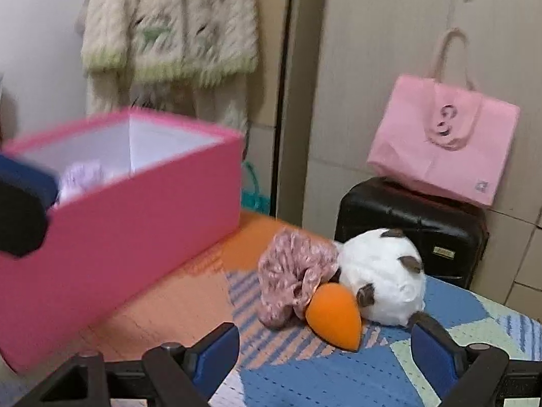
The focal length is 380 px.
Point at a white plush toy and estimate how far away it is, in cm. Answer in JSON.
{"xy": [379, 265], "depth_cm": 29.1}
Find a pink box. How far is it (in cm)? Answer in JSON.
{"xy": [168, 198], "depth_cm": 29.8}
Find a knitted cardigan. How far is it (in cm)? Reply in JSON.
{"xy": [171, 10], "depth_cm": 84.5}
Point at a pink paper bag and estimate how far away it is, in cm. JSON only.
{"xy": [444, 139], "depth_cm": 83.4}
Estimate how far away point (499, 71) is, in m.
0.81
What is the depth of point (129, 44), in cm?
82.0
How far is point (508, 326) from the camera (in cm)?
33.1
